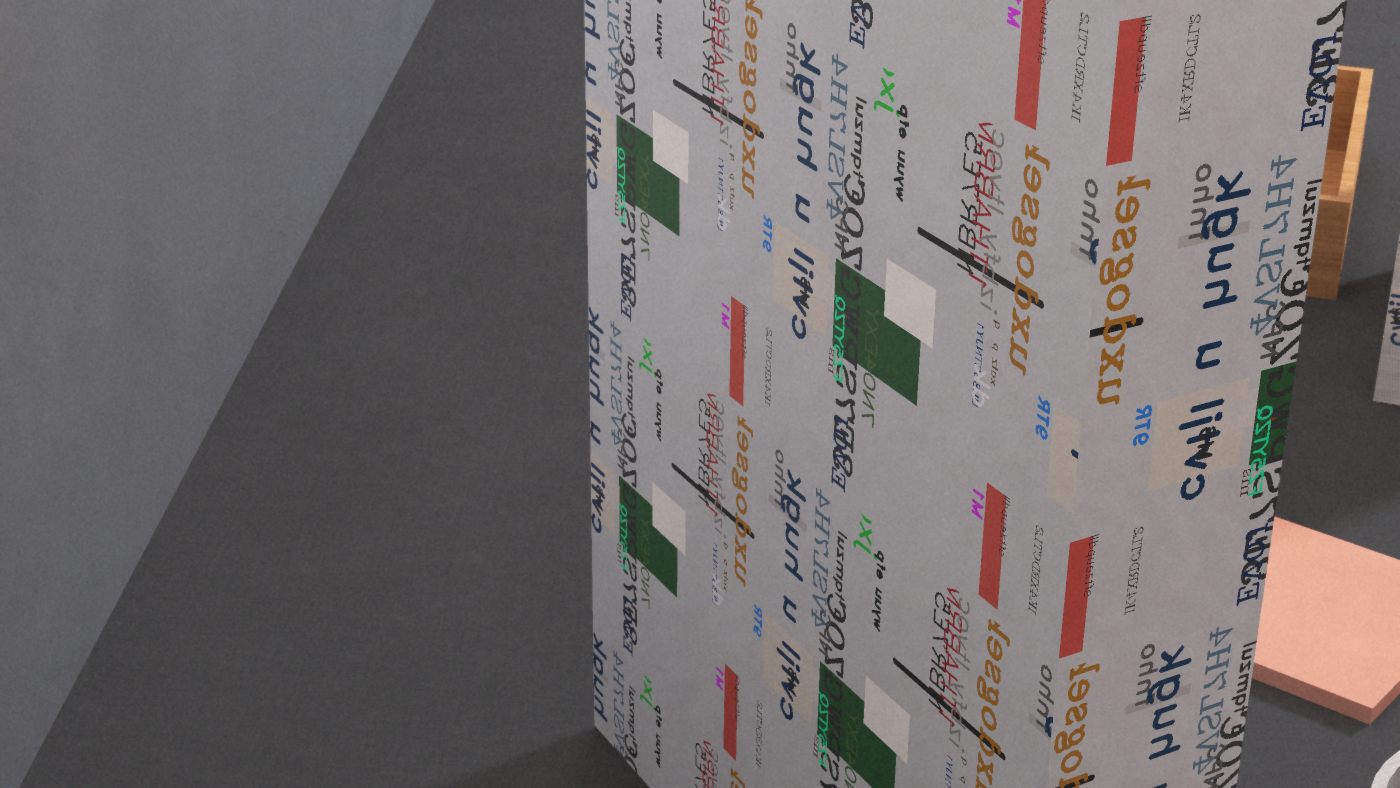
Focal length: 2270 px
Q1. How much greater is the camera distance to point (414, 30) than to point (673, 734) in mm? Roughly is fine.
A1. 633

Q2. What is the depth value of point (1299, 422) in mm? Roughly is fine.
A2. 852

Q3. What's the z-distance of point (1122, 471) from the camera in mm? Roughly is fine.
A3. 435

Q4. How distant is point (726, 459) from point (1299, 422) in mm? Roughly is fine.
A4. 367

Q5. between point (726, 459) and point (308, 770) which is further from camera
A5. point (308, 770)

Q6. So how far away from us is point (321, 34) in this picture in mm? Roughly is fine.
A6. 1014

